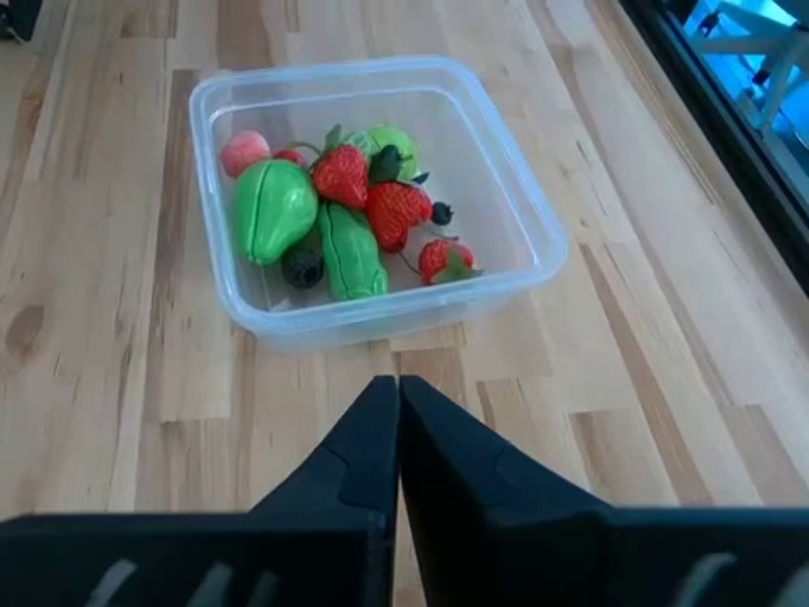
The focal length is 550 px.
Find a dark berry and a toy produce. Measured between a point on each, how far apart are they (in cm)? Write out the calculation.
Dark berry: pixel (300, 262), depth: about 31.5 cm
Toy produce: pixel (275, 191), depth: about 30.2 cm
Offset in the image plane: about 4.0 cm
Depth offset = 31.5 - 30.2 = 1.3 cm
Distance = sqrt(offset in the image plane^2 + depth offset^2) = sqrt(4.0^2 + 1.3^2) = 4.2 cm
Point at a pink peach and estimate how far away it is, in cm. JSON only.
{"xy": [245, 150], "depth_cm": 32.1}
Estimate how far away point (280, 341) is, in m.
0.286
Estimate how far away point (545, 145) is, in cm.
40.7
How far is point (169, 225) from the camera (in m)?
0.339
